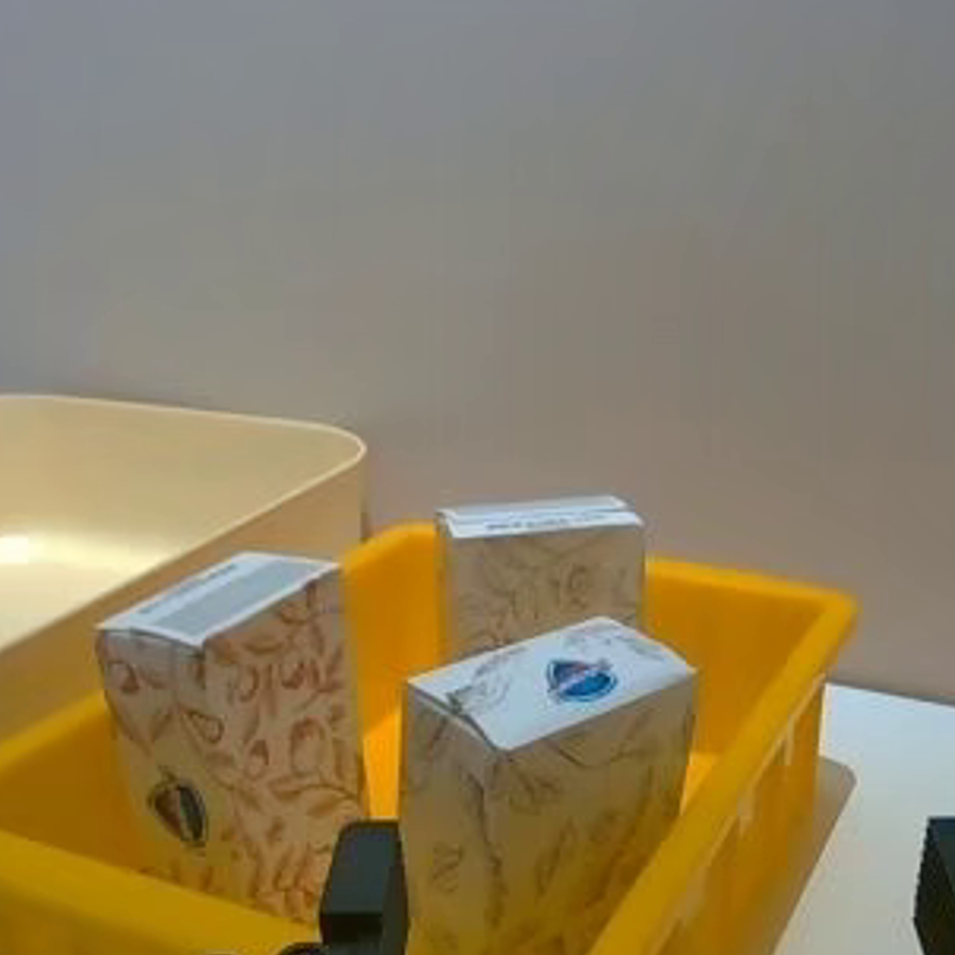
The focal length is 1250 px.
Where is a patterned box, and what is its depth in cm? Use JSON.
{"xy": [229, 668], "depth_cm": 30.8}
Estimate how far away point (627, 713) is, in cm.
28.0
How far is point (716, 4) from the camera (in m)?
0.451
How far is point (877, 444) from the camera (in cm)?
48.7
